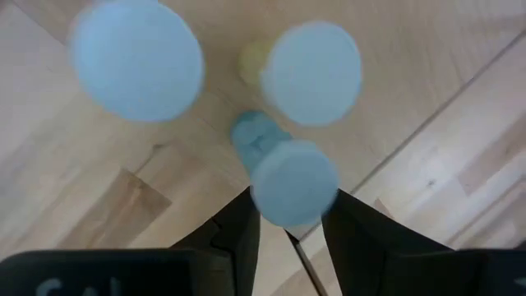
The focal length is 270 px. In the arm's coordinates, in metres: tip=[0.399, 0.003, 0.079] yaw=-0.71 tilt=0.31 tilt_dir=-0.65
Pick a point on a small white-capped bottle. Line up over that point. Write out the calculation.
Small white-capped bottle: pixel (293, 181)
Going straight down, the gripper lands at: (244, 141)
Offset right in the picture ≈ -0.009 m, ignoring height (the point only appears right of the landing spot because of the viewpoint)
Offset up in the picture ≈ 0.018 m, ignoring height (the point only appears below the landing spot because of the viewpoint)
Picture right, in the arm's axes = (cos(yaw), sin(yaw)) = (cos(-0.71), sin(-0.71)) = (0.758, -0.652)
Picture up, in the arm's axes = (-sin(yaw), cos(yaw)) = (0.652, 0.758)
Move = offset right · picture right + offset up · picture up = -0.009 · (0.758, -0.652) + 0.018 · (0.652, 0.758) = (0.005, 0.020) m
Target = tip + move = (0.399, 0.003) + (0.005, 0.020) = (0.404, 0.023) m
Length of the move = √(0.005² + 0.020²) = 0.021 m
Already lined up (within 0.02 m)? 0.021 ≥ 0.02, so no
